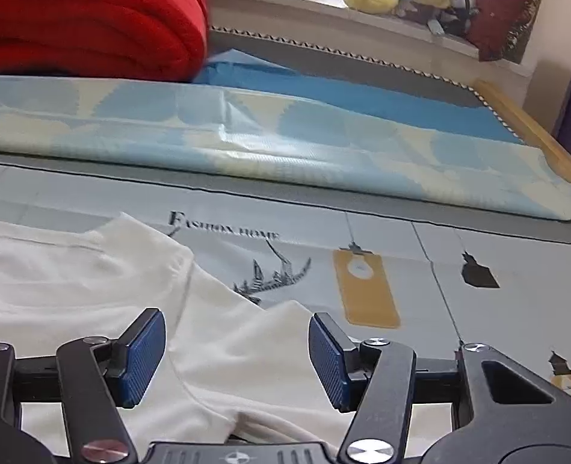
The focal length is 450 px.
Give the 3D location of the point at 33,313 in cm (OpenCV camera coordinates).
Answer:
(-21.6, 7.3, 34.3)

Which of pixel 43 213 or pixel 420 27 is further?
pixel 420 27

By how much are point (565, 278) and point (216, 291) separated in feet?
1.693

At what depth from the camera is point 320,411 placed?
0.347 meters

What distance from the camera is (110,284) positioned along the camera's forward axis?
405 mm

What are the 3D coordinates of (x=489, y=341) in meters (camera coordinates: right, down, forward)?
(0.228, 0.121, 0.455)

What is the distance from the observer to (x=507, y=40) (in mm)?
1200

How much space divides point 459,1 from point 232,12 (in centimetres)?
73.9

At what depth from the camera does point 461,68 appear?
129.2 cm

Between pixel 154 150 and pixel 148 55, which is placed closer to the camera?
pixel 154 150

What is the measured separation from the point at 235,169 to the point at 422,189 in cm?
28.6

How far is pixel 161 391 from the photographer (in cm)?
32.8

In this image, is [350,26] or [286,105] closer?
[286,105]

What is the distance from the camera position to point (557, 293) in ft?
1.817

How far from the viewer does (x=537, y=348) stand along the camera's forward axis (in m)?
0.460

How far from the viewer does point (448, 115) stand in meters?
1.035

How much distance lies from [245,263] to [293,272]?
2.05 inches

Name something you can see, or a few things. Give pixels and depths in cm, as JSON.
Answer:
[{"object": "rolled mat", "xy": [182, 136], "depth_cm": 64.7}, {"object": "printed bed sheet", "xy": [423, 245], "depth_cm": 57.5}]
